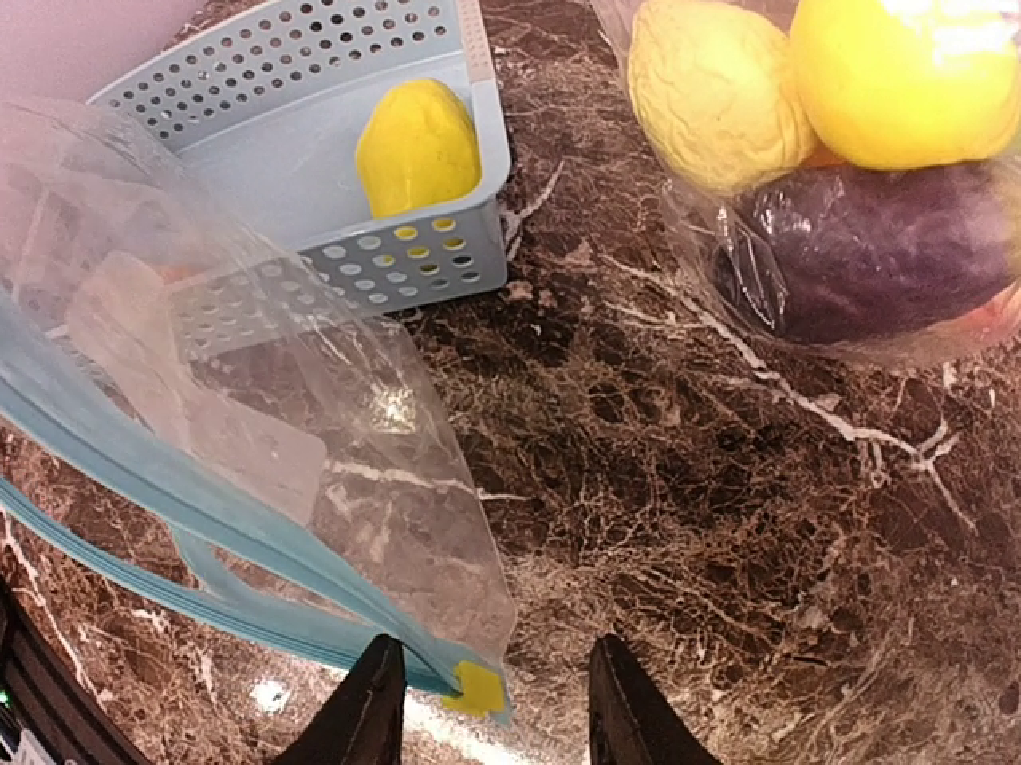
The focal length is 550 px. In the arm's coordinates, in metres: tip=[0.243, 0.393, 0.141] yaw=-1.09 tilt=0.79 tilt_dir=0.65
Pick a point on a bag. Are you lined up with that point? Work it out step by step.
Bag: pixel (835, 142)
Going straight down, the gripper lands at: (551, 607)
Error right in the picture ≈ 0.101 m
Error up in the picture ≈ 0.131 m
Picture right, in the arm's axes = (cos(yaw), sin(yaw)) = (cos(-1.09), sin(-1.09)) = (0.462, -0.887)
Picture up, in the arm's axes = (-sin(yaw), cos(yaw)) = (0.887, 0.462)
Move = error right × picture right + error up × picture up = 0.101 × (0.462, -0.887) + 0.131 × (0.887, 0.462) = (0.163, -0.029) m
Target = tip + move = (0.243, 0.393) + (0.163, -0.029) = (0.406, 0.364) m
Distance to move = √(0.163² + (-0.029)²) = 0.166 m
Lined up (within 0.02 m)? 0.166 ≥ 0.02, so no
